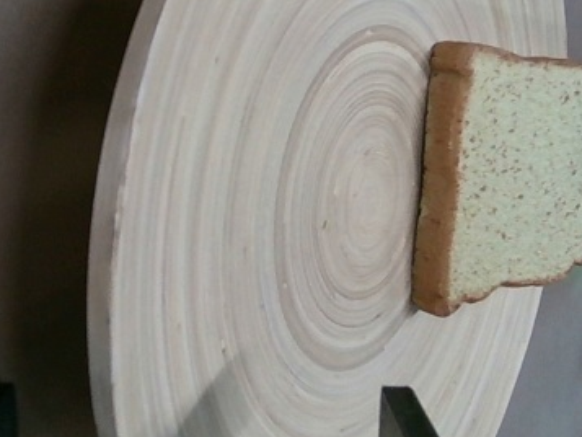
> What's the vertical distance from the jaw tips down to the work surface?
1 in
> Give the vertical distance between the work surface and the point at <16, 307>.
0 in
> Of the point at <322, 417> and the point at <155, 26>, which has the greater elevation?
The point at <155, 26>
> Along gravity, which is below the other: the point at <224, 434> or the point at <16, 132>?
The point at <16, 132>
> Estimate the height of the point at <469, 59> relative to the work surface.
1 in
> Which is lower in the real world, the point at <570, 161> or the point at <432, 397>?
The point at <432, 397>
